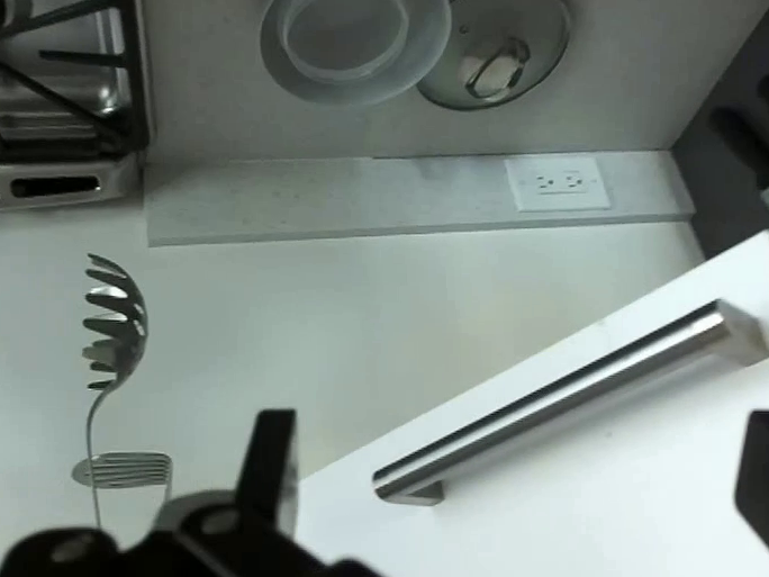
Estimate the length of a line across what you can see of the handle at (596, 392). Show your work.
Physical span ≈ 17.8 cm
Edge pixels: (374, 490), (757, 322)
Apparent span = sqrt((757 - 374)^2 + (490 - 322)^2) = 418 px
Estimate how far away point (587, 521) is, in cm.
33.6
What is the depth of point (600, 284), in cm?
101.1
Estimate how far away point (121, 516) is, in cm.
78.4
